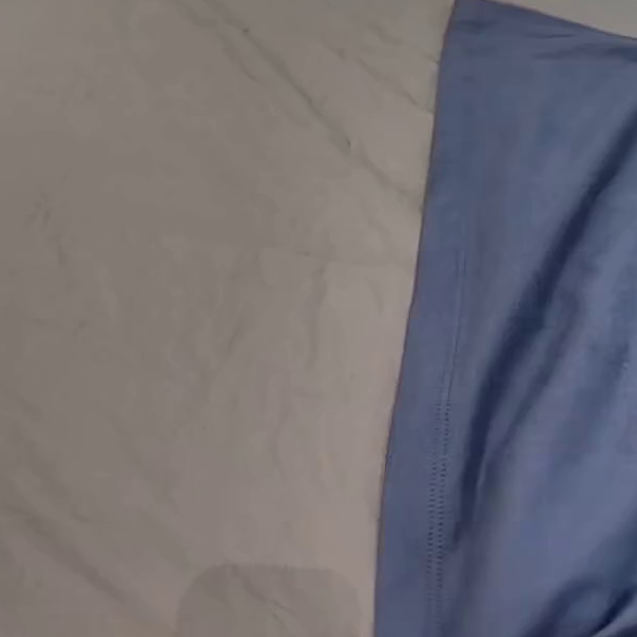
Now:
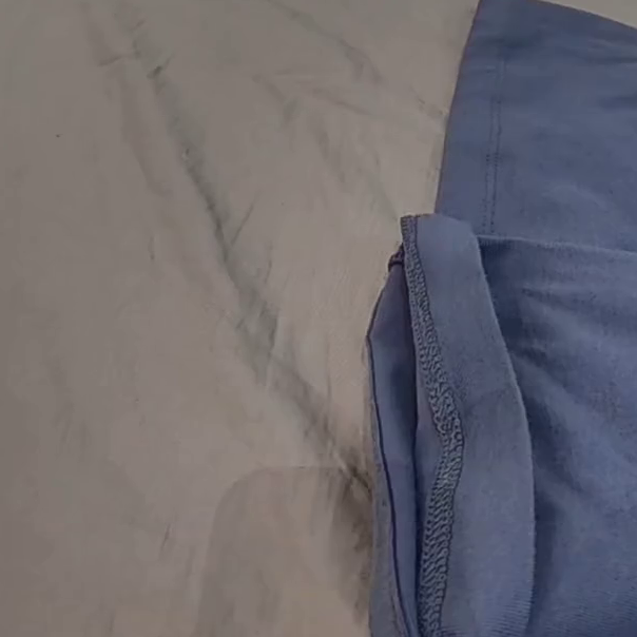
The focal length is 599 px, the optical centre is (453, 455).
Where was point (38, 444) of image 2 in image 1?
[219, 152]
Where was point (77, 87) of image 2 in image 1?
[199, 7]
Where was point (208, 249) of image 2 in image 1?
[323, 80]
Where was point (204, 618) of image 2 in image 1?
[340, 217]
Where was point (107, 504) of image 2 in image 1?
[273, 174]
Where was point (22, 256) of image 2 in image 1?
[188, 79]
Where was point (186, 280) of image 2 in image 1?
[311, 91]
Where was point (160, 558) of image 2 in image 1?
[311, 194]
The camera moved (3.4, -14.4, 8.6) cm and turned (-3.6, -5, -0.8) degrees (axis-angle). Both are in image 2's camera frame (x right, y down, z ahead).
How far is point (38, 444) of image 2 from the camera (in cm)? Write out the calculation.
In image 1: (219, 152)
Lens distortion: too large to triangulate
Estimated depth ≈ 13.9 cm
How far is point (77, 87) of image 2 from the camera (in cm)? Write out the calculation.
In image 1: (199, 7)
Lens distortion: too large to triangulate
Estimated depth ≈ 19.9 cm
